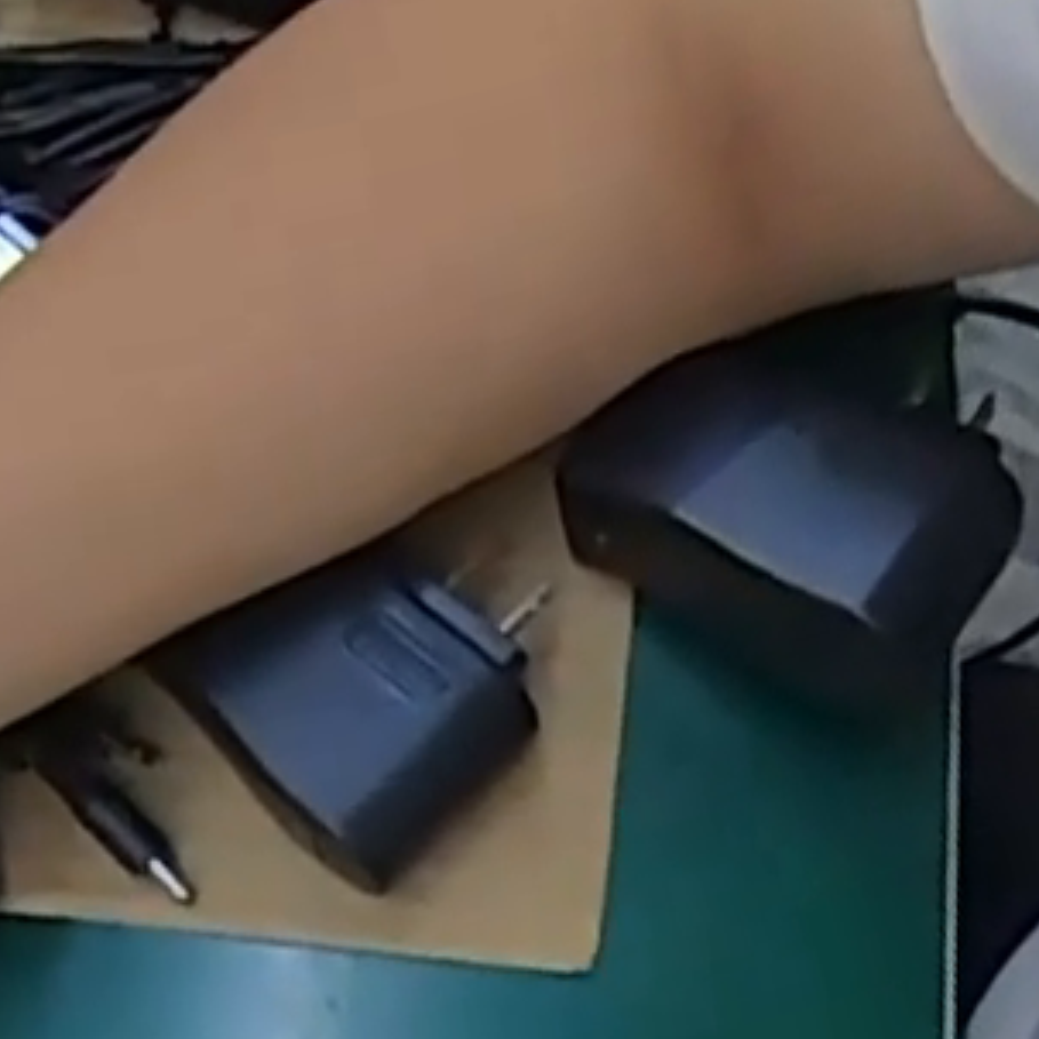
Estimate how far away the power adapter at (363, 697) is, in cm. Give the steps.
Edge pixels: (165, 640), (399, 874)
Real size: about 5.6 cm
Apparent size = sqrt((399 - 165)^2 + (874 - 640)^2) = 331 px
Focal length: about 2000 px
Distance = focal length * real size / apparent size = 2000 * 5.6 / 331 = 33.8 cm
